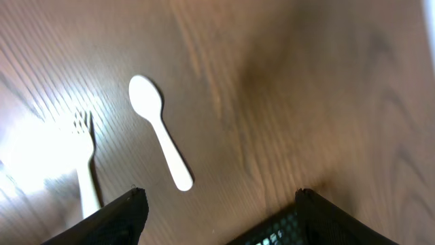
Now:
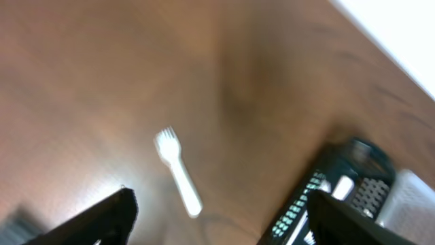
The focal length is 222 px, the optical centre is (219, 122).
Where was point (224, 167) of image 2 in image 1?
[150, 188]
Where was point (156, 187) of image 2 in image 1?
[41, 190]
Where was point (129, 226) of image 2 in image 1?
on the gripper
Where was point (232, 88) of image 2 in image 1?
[199, 84]
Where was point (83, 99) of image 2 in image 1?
out of view
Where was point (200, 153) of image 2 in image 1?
[120, 162]
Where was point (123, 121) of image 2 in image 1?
[3, 82]
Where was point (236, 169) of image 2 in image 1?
[165, 195]
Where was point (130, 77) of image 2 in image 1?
[28, 10]
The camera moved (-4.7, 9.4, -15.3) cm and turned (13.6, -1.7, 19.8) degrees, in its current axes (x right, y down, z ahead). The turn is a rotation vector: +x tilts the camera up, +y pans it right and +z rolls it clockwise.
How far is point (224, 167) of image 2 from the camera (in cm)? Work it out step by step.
Same point in image 1: (150, 188)
Lens distortion: small
Corrected for the turn = (150, 188) rotated by (-13.6, 1.7, -19.8) degrees = (188, 271)
Parallax in y = 271 - 167 = 104 px
Pixels from centre = 271 - 122 = 149 px
Depth = (focal length * move down - pixels from centre * move ahead) / parallax = (222 * 9.4 - 149 * (-15.3)) / 104 = (2086.8 - (-2279.7)) / 104 = 4366.5 / 104 = 42.0 cm
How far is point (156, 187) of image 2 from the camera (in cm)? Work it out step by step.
Same point in image 1: (41, 190)
Lens distortion: small
Corrected for the turn = (41, 190) rotated by (-13.6, 1.7, -19.8) degrees = (74, 316)
Parallax in y = 316 - 187 = 129 px
Pixels from centre = 316 - 122 = 194 px
Depth = (focal length * move down - pixels from centre * move ahead) / parallax = (222 * 9.4 - 194 * (-15.3)) / 129 = (2086.8 - (-2968.2)) / 129 = 5055 / 129 = 39.2 cm
